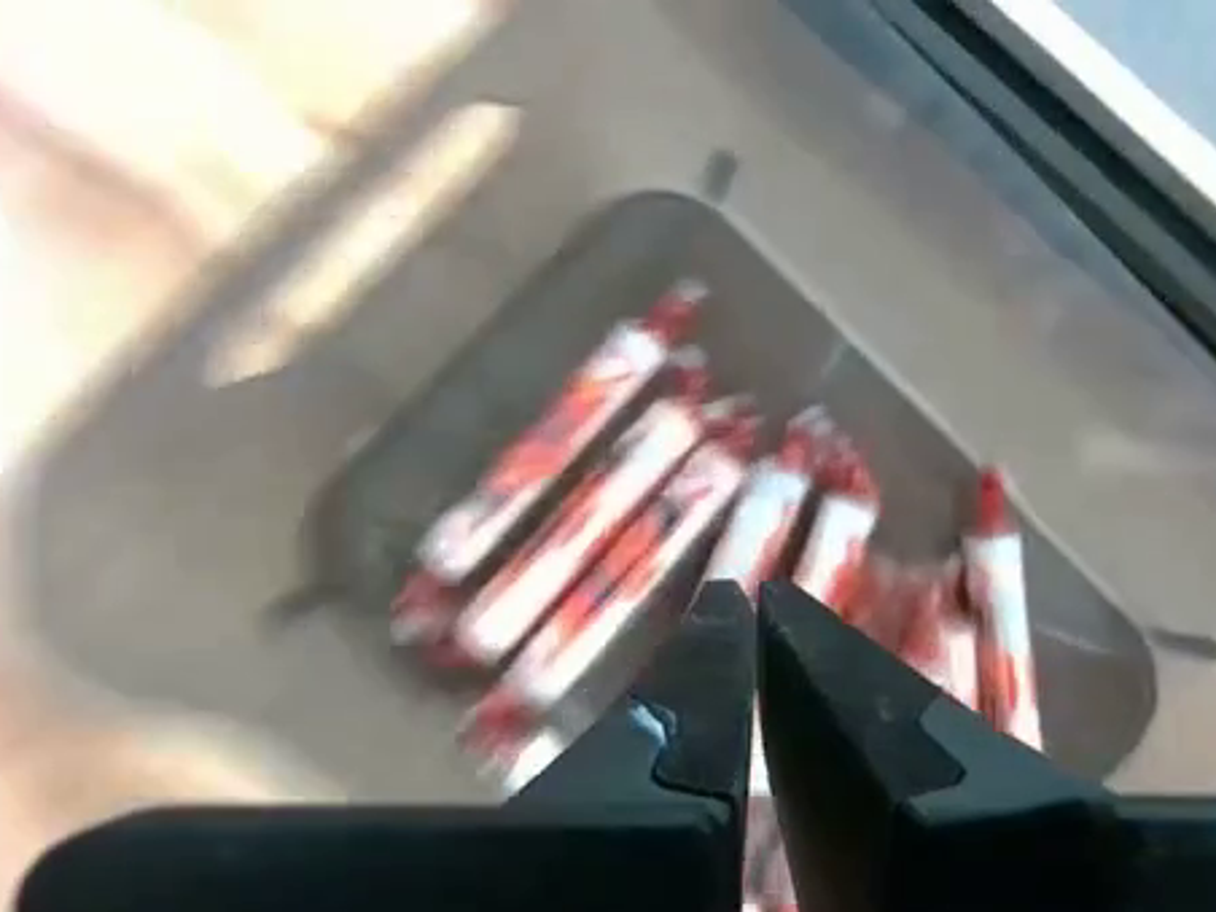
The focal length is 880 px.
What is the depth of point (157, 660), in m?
0.19
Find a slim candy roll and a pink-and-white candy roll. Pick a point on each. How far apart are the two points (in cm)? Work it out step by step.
Slim candy roll: pixel (461, 539), depth ≈ 17.8 cm
Pink-and-white candy roll: pixel (994, 552), depth ≈ 18.6 cm
Gap across the image ≈ 11.1 cm
Depth gap = 18.6 - 17.8 = 0.8 cm
Distance = √(gap across the image² + depth gap²) = √(11.1² + 0.8²) = 11.1 cm
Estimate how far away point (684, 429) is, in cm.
18.8
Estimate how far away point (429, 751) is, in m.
0.19
